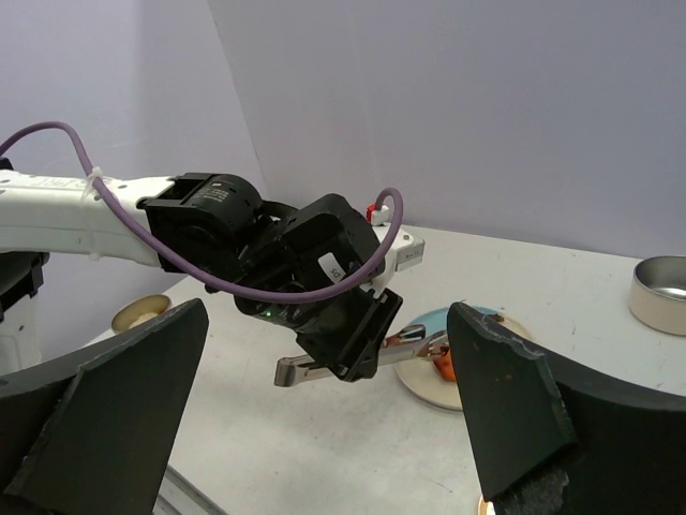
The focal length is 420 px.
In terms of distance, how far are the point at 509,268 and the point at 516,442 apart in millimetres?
752

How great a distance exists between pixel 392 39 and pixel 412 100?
0.119m

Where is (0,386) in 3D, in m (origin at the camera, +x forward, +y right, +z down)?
(0.073, -0.060, 0.022)

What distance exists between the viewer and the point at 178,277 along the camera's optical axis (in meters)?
1.064

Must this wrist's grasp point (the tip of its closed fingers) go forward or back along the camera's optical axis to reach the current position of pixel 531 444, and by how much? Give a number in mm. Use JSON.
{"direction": "back", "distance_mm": 65}

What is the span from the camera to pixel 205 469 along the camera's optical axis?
1.822 ft

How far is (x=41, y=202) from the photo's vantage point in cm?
31.5

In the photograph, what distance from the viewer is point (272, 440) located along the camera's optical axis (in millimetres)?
574

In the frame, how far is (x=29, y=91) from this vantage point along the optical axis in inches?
29.68

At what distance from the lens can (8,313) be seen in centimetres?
40.6

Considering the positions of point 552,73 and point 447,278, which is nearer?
point 552,73

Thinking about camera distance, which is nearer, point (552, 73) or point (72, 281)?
point (552, 73)

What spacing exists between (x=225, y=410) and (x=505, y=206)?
0.648 metres

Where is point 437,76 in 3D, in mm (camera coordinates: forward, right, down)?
(790, 179, -354)

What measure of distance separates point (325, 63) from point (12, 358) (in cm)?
78.3

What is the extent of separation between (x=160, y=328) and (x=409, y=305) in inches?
26.37

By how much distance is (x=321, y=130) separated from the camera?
102.5 cm

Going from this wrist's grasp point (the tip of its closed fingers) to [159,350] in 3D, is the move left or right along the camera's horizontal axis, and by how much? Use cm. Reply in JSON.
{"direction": "left", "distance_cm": 4.3}

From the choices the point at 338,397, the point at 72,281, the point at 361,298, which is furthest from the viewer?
the point at 72,281

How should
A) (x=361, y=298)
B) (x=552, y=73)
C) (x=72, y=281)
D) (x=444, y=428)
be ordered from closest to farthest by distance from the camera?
(x=361, y=298)
(x=444, y=428)
(x=552, y=73)
(x=72, y=281)

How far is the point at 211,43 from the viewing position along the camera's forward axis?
1019 mm

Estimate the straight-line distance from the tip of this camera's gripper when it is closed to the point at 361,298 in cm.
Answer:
24.3

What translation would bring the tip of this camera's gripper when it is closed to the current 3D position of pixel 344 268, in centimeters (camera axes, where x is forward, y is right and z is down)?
(15.7, 0.7, -1.3)

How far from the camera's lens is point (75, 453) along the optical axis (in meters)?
0.078

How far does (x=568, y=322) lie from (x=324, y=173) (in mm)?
688

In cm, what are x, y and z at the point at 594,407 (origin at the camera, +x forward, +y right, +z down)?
(6.3, 3.8, 2.2)

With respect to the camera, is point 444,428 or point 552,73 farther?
point 552,73
